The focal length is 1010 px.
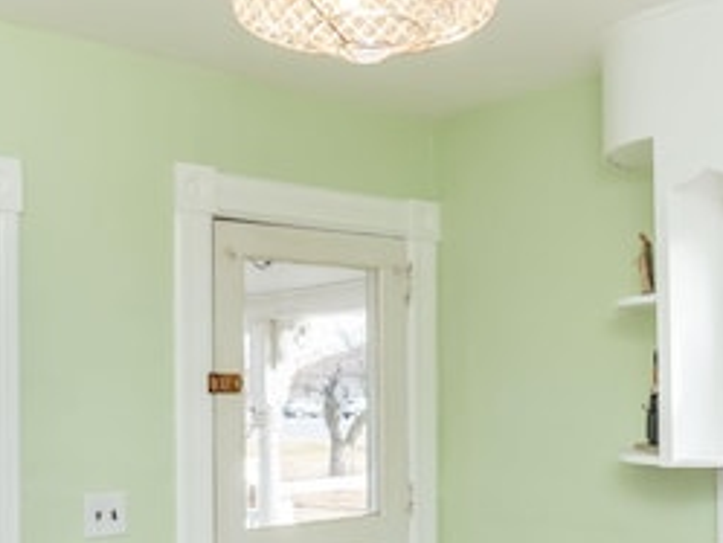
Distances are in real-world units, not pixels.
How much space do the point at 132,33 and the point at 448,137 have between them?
4.10 feet

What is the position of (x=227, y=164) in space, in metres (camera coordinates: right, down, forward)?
(-0.40, -0.32, 3.13)

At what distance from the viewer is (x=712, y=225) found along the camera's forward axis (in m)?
2.74

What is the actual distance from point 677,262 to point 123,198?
5.03ft

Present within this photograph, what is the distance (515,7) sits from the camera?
262 cm

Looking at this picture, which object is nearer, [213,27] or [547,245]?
[213,27]

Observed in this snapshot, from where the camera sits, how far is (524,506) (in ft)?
10.7

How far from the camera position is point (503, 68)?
10.1 ft

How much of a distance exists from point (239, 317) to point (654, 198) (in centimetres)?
127

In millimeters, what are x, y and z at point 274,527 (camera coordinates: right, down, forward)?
(-277, 818, 3148)

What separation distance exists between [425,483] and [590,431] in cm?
70

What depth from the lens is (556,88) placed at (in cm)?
325

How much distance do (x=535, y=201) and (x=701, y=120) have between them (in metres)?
0.81

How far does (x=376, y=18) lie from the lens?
1429mm

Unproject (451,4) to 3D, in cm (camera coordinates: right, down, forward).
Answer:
(12, -36, 141)

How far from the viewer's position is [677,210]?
263 centimetres

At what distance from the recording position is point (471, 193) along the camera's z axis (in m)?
3.52

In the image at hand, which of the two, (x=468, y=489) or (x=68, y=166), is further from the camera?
(x=468, y=489)

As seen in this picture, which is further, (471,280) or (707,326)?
(471,280)

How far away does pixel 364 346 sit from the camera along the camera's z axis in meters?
3.41

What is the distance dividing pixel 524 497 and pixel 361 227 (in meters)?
1.05
